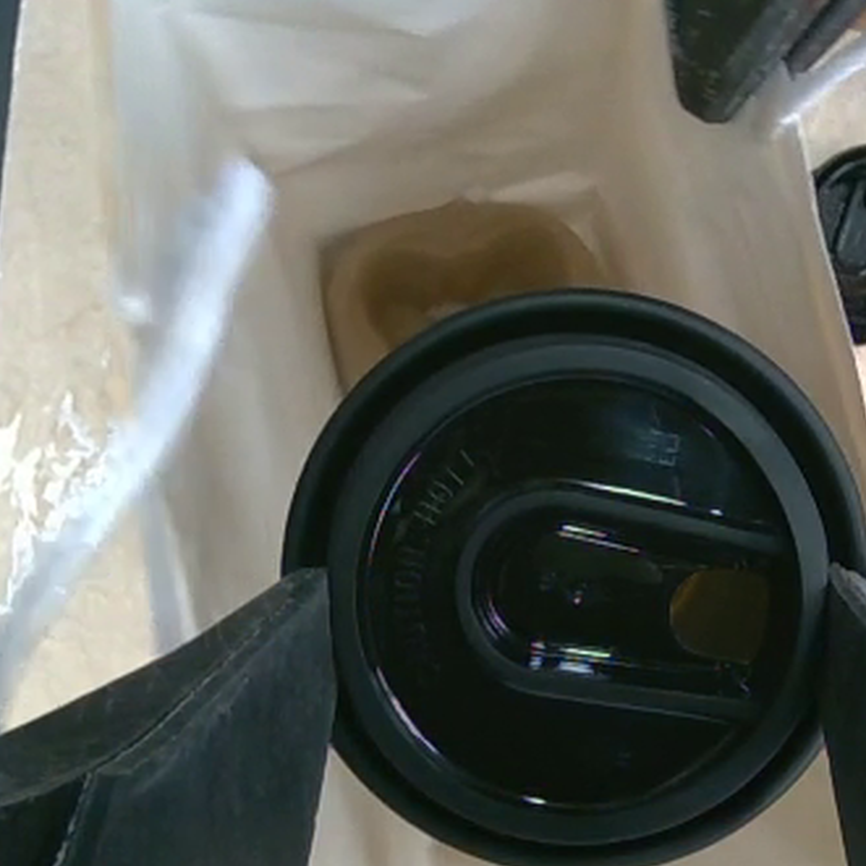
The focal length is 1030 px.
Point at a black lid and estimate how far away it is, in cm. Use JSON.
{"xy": [576, 511], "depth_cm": 14.5}
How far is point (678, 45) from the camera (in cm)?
18.0
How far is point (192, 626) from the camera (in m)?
0.424
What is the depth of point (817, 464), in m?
0.149
